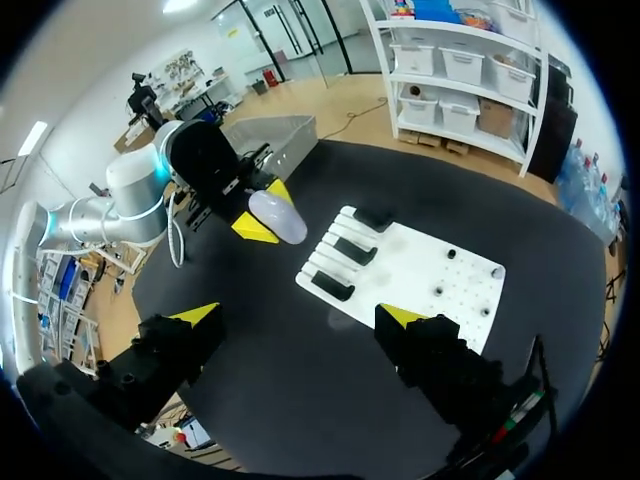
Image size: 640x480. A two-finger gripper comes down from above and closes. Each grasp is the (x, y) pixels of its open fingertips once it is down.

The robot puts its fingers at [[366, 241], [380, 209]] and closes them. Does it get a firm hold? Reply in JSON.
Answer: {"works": true}

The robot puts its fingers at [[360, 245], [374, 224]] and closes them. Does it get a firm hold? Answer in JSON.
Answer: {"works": false, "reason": "finger_hits_object"}

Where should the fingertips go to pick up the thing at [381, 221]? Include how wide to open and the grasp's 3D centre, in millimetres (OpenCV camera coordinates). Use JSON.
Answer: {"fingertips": [[368, 237], [378, 212]], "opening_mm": 50, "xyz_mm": [103, -14, 320]}

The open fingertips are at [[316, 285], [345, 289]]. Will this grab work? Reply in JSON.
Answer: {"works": false, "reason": "finger_hits_object"}

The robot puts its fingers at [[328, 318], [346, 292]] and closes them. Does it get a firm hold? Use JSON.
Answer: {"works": false, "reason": "finger_hits_object"}

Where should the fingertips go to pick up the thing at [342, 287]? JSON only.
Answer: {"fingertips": [[328, 303], [344, 278]]}

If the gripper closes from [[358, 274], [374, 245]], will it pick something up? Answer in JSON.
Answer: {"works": true}

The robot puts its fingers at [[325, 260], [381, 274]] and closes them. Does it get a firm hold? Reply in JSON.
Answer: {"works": false, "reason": "slips"}

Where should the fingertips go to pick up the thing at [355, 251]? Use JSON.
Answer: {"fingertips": [[349, 267], [362, 244]]}

